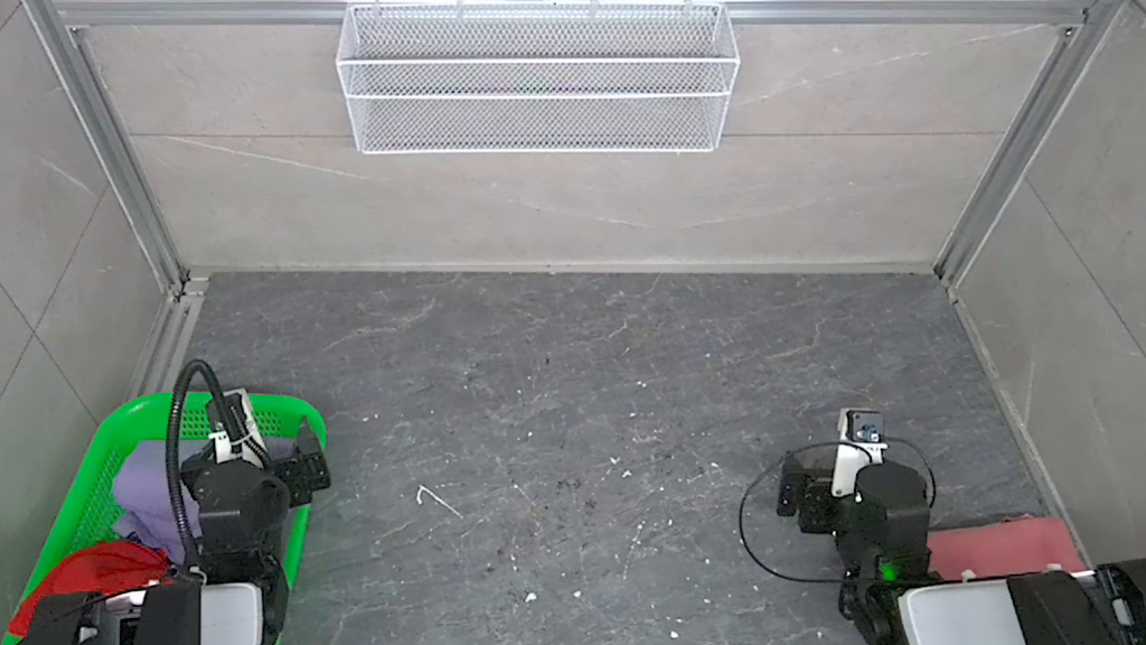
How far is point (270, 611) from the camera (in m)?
0.71
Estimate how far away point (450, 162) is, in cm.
112.3
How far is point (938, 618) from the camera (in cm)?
65.0
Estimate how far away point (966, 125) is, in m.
1.08
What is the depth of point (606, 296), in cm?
120.0
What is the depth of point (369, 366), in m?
1.12
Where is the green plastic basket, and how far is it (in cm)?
(87, 505), 90.1 cm
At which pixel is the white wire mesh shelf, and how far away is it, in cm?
(593, 85), 89.9 cm
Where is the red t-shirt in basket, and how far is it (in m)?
(94, 570), 0.821 m
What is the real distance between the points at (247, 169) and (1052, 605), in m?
1.03
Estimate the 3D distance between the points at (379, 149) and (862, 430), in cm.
61.5
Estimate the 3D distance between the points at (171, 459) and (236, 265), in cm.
64.3
